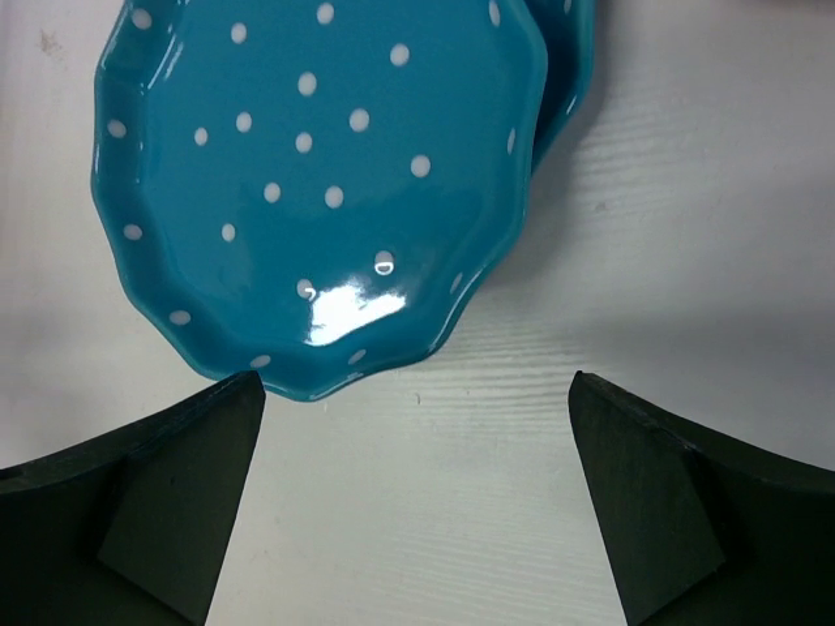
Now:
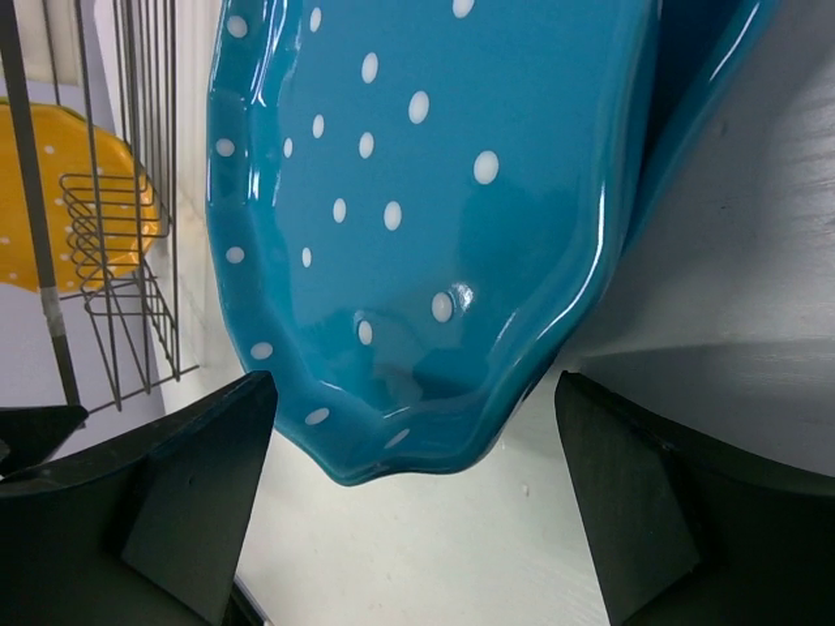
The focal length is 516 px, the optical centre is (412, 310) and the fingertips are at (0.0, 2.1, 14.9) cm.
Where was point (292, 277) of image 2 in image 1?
[208, 250]
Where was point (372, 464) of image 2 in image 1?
[343, 377]
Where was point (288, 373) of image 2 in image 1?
[215, 333]
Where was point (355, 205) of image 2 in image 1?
[291, 188]
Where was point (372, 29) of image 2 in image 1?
[308, 54]
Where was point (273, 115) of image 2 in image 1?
[179, 106]
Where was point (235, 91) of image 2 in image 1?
[132, 76]
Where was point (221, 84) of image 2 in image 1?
[115, 66]
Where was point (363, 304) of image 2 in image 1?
[302, 267]
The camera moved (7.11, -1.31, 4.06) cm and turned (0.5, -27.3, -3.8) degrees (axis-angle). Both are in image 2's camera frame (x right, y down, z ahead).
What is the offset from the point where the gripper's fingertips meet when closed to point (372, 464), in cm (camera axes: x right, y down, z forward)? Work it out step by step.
Match in image 1: (343, 377)
Lens distortion: small
With the camera's turn undone = (343, 377) rotated by (-0.5, 27.3, 3.8) degrees = (592, 389)
Shift in x = 592 - 372 = 220 px
Pixels from centre = 592 - 412 = 180 px
Depth = (focal length · move right - pixels from centre · move ahead) / shift = (516 · 7.11 - 180 · 4.06) / 220 = (3668.76 - 730.8) / 220 = 2937.96 / 220 = 13.4 cm
Right of the camera = (x - centre x) · depth / focal length = (372 - 412) · 13.4 / 516 = -1.0 cm
Down from the camera = (y - centre y) · depth / focal length = (464 - 310) · 13.4 / 516 = 4.0 cm
Offset = (right, down, depth) - fingertips = (-1.0, 4.0, 13.4) - (0.0, 2.1, 14.9) = (-1.0, 1.9, -1.5) cm
Between the fingers? yes
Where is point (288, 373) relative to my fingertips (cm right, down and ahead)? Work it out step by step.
Match in image 1: (215, 333)
Lens distortion: small
With the camera's turn undone = (215, 333) rotated by (-0.5, 27.3, 3.8) degrees = (469, 332)
Shift in x = 469 - 288 = 181 px
Pixels from centre = 469 - 412 = 57 px
Depth = (focal length · move right - pixels from centre · move ahead) / shift = (516 · 7.11 - 57 · 4.06) / 181 = (3668.76 - 231.42) / 181 = 3437.34 / 181 = 19.0 cm
Right of the camera = (x - centre x) · depth / focal length = (288 - 412) · 19.0 / 516 = -4.6 cm
Down from the camera = (y - centre y) · depth / focal length = (373 - 310) · 19.0 / 516 = 2.3 cm
Offset = (right, down, depth) - fingertips = (-4.6, 2.3, 19.0) - (0.0, 2.1, 14.9) = (-4.6, 0.2, 4.1) cm
Between the fingers? no
